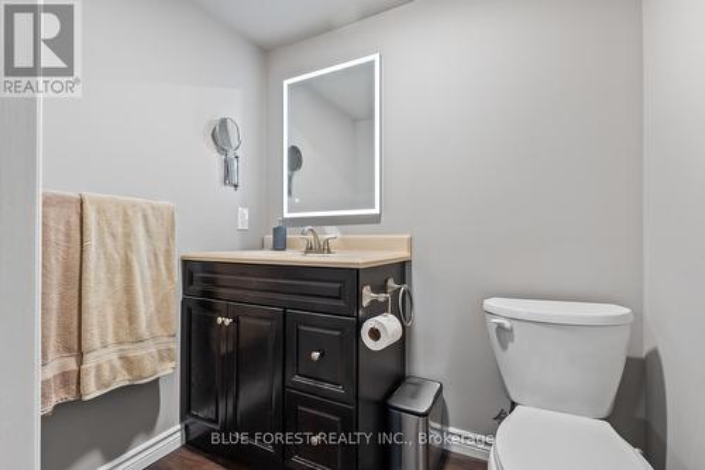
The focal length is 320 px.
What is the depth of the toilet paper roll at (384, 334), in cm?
116.4
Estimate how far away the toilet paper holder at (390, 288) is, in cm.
145.0
